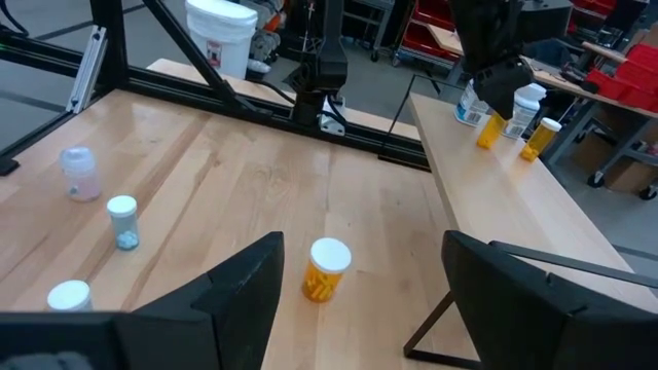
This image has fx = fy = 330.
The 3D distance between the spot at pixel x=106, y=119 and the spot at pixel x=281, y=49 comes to 311.3 cm.
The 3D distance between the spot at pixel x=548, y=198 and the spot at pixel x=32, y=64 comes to 87.2 cm.
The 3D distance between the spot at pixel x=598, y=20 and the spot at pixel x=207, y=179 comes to 490.4 cm.
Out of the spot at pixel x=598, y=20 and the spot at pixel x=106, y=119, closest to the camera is the spot at pixel x=106, y=119.
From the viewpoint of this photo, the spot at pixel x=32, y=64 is 60.1 cm away.
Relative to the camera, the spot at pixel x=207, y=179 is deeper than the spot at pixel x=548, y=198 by 8.2 cm.
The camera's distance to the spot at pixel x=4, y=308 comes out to 29.2 cm.
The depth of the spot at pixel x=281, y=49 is 337.1 cm.
